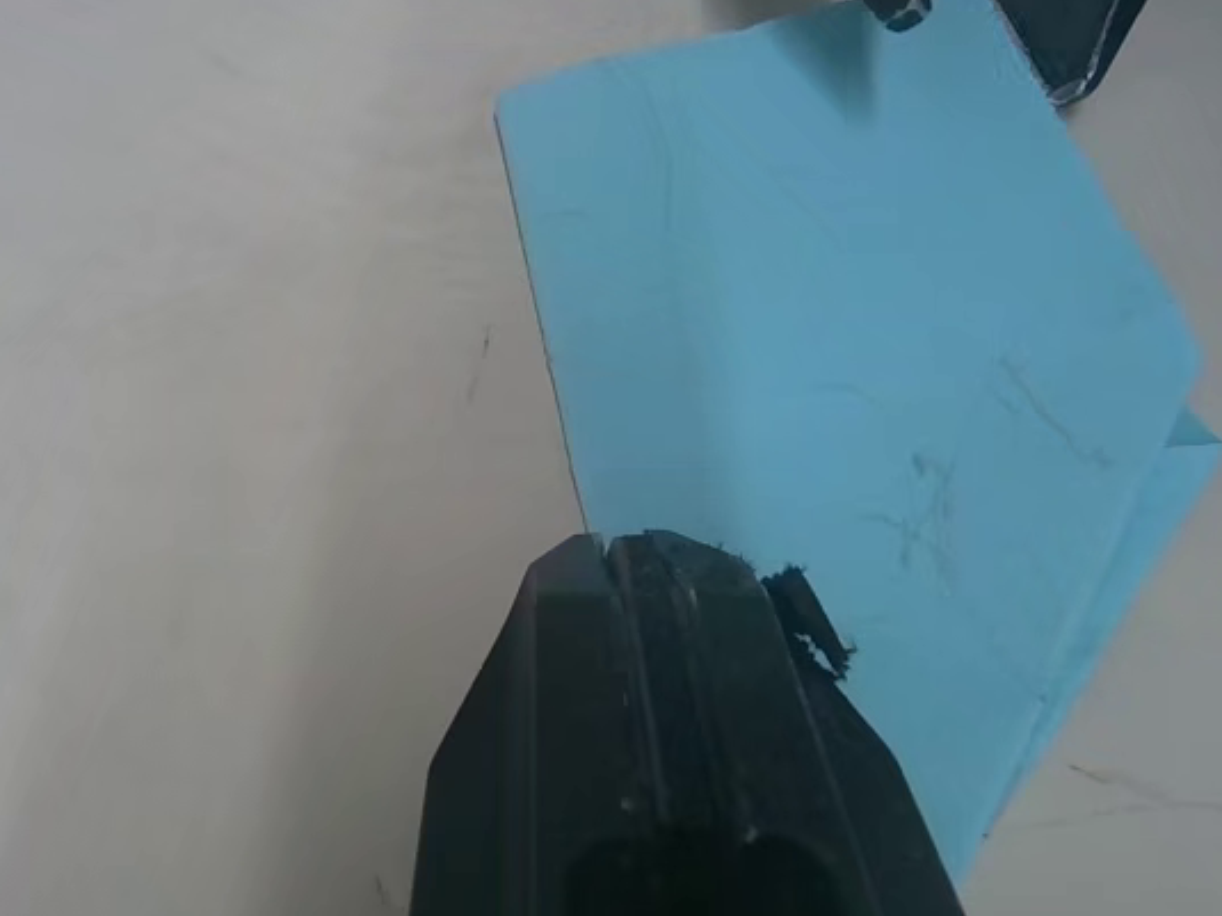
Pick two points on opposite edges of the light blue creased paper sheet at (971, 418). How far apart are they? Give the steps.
Real span: about 7.3 cm
Endpoints: (588, 518), (1196, 360)
Apparent span = sqrt((1196 - 588)^2 + (518 - 360)^2) = 628 px
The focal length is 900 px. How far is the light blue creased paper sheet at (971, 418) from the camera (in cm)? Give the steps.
Distance = focal length * real span / apparent span = 900 * 7.3 / 628 = 10.5 cm
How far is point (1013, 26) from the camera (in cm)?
11.6
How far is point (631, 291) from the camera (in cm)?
11.3
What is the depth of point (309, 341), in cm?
12.5
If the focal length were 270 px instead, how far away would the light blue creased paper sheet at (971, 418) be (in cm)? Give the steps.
Distance = focal length * real span / apparent span = 270 * 7.3 / 628 = 3.1 cm
